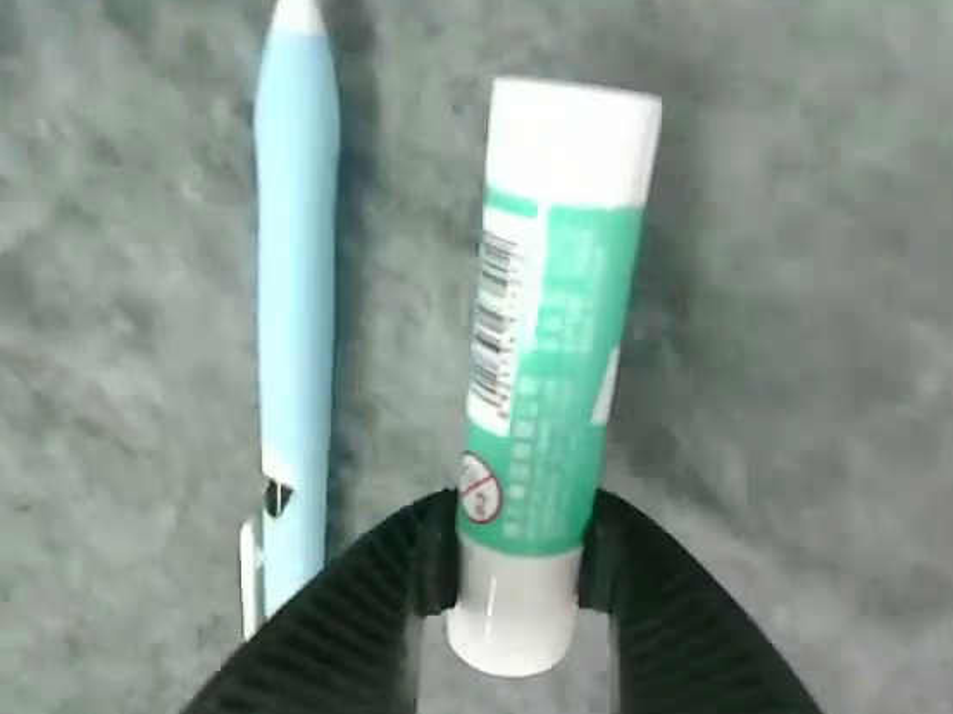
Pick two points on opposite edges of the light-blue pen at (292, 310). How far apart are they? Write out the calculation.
Actual size ≈ 1.2 cm
Opposite edges: (258, 310), (335, 312)
Apparent size = √((335 − 258)² + (312 − 310)²) = 77 px
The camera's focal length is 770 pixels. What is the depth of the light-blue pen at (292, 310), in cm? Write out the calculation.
Distance = focal length × actual size ÷ apparent size = 770 × 1.2 ÷ 77 = 12.0 cm
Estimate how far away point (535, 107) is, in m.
0.09
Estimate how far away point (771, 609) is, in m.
0.15
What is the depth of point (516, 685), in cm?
16.2
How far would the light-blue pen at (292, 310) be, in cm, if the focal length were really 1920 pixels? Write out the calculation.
Distance = focal length × actual size ÷ apparent size = 1920 × 1.2 ÷ 77 = 29.9 cm
